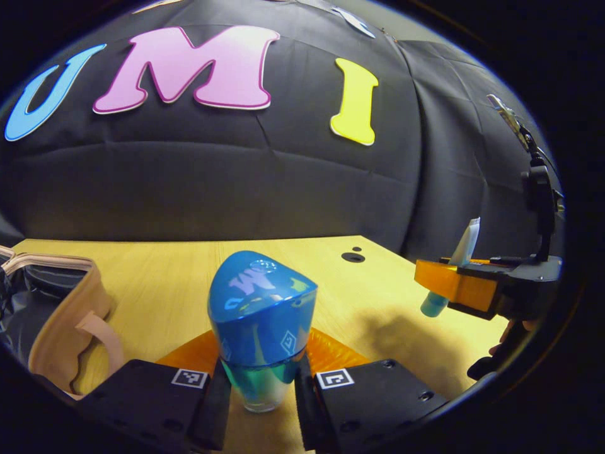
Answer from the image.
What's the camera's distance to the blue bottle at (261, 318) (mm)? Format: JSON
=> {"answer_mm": 68}
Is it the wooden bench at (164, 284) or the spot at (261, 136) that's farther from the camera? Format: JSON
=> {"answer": "spot at (261, 136)"}
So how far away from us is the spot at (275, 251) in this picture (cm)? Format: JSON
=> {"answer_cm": 41}
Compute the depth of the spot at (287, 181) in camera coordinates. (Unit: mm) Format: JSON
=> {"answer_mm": 415}
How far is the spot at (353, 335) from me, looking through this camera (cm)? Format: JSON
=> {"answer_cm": 21}
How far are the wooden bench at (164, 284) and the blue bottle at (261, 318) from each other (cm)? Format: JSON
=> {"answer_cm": 26}
